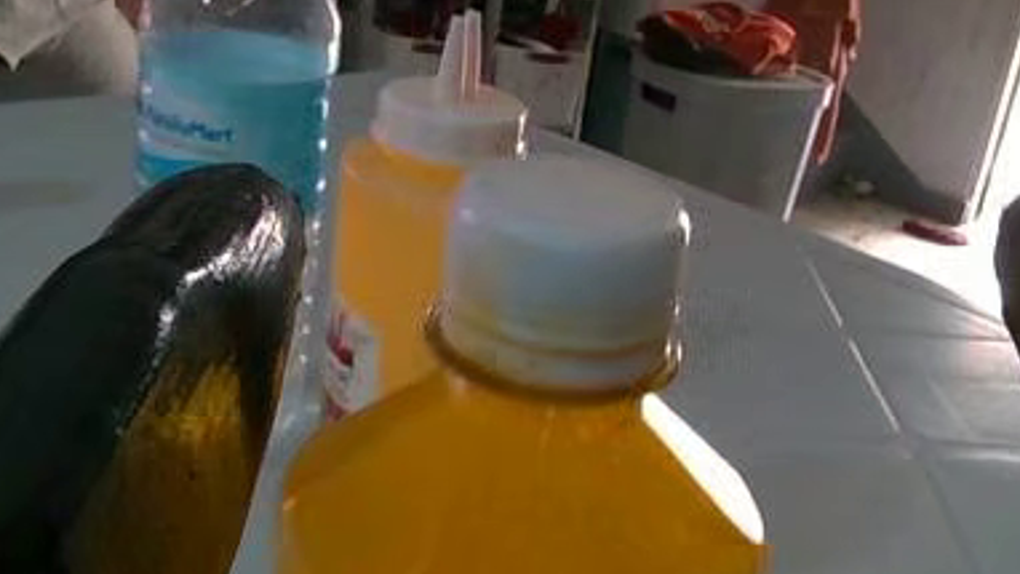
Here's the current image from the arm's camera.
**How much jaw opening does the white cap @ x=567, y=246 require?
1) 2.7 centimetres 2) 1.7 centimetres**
1

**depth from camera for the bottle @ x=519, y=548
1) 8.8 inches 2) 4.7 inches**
2

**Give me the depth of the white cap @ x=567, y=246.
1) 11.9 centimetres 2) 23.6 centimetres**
1

